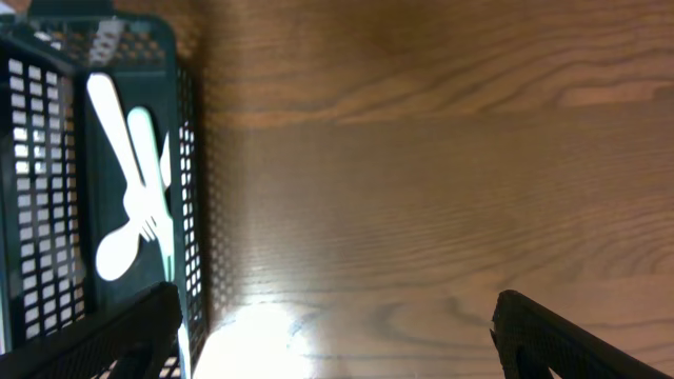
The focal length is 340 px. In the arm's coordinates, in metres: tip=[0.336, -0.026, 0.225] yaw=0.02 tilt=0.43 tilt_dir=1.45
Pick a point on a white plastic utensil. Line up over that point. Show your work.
White plastic utensil: pixel (139, 120)
Spot straight below the gripper: (319, 223)
Gap right in the image ≈ -0.169 m
Gap up in the image ≈ 0.097 m
Image right, in the arm's axes = (cos(yaw), sin(yaw)) = (cos(0.02), sin(0.02)) = (1.000, 0.020)
Image up, in the arm's axes = (-sin(yaw), cos(yaw)) = (-0.020, 1.000)
Move = gap right × image right + gap up × image up = -0.169 × (1.000, 0.020) + 0.097 × (-0.020, 1.000) = (-0.171, 0.094) m
Target = tip + move = (0.336, -0.026) + (-0.171, 0.094) = (0.165, 0.068) m
Distance to move = √((-0.171)² + 0.094²) = 0.195 m
Lined up before the move (within 0.02 m)? 0.195 ≥ 0.02, so no
